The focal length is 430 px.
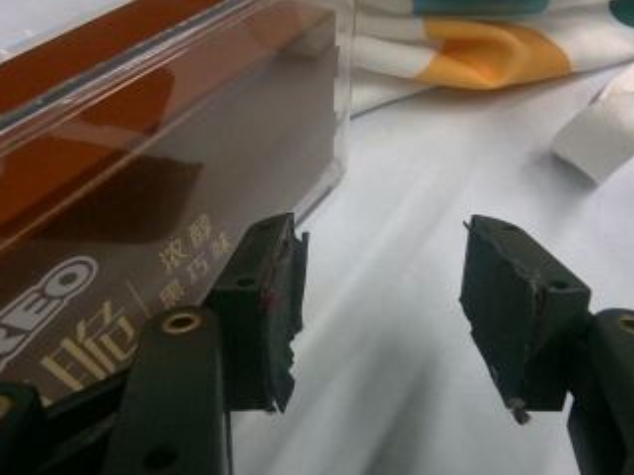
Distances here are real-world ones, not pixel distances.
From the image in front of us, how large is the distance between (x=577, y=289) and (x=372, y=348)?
0.07 meters

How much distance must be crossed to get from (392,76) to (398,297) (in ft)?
0.32

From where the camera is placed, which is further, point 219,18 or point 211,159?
point 211,159

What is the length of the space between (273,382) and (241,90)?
0.06 m

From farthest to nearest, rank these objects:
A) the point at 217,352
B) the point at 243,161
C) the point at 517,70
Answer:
the point at 517,70 → the point at 243,161 → the point at 217,352

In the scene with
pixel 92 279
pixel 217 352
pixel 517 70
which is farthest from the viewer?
pixel 517 70

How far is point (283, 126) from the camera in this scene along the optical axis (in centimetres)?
11.8

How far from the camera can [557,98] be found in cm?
18.9

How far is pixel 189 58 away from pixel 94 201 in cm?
3.2

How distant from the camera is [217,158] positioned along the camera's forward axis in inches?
4.01

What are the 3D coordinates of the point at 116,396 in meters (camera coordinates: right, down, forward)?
(-0.030, 0.024, 0.065)

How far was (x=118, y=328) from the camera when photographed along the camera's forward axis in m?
0.10

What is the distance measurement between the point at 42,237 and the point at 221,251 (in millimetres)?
45

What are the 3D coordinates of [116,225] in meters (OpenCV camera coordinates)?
(-0.039, -0.002, 0.086)

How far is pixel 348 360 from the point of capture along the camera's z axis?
0.391 feet

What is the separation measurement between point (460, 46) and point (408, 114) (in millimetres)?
33

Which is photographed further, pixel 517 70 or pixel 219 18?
pixel 517 70

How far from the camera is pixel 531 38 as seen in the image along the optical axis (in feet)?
0.56

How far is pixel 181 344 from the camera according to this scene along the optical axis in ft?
0.21

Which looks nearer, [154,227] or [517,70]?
[154,227]

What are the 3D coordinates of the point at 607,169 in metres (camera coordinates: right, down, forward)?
(0.093, -0.022, 0.132)

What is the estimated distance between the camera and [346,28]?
0.12 metres

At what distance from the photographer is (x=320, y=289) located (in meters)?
0.13
